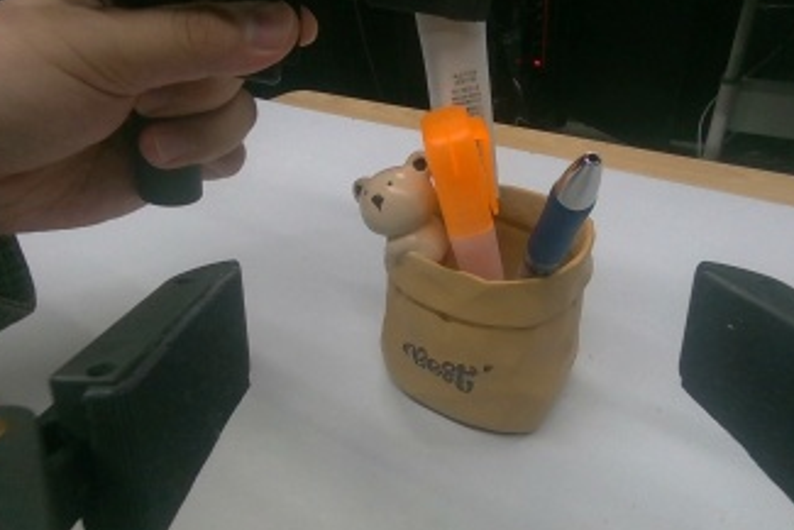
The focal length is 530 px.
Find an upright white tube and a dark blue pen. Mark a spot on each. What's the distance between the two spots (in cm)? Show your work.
Upright white tube: pixel (453, 64), depth ≈ 18.6 cm
Dark blue pen: pixel (565, 211), depth ≈ 12.0 cm
Offset in the image plane ≈ 6.0 cm
Depth offset = 18.6 - 12.0 = 6.6 cm
Total distance = √(offset in the image plane² + depth offset²) = √(6.0² + 6.6²) = 8.9 cm
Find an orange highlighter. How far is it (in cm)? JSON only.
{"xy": [465, 186], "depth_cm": 16.9}
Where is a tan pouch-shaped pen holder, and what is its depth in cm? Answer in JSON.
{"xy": [487, 338], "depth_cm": 18.5}
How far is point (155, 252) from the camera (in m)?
0.35
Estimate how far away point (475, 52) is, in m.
0.18
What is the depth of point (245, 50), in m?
0.16
